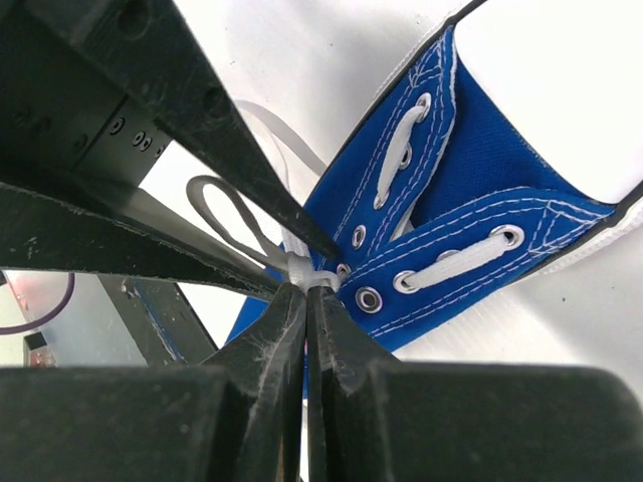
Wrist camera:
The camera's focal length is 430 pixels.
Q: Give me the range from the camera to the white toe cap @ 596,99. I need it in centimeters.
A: I'd say 10.6 centimeters.
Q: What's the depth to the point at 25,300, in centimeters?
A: The point at 25,300 sits about 81.9 centimeters away.
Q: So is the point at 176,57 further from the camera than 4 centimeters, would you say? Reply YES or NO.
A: YES
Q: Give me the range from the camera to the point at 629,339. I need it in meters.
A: Somewhere near 0.150 meters.
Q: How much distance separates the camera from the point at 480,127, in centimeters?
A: 12.7 centimeters.
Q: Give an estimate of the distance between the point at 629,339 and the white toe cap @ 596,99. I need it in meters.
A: 0.090 meters or so.
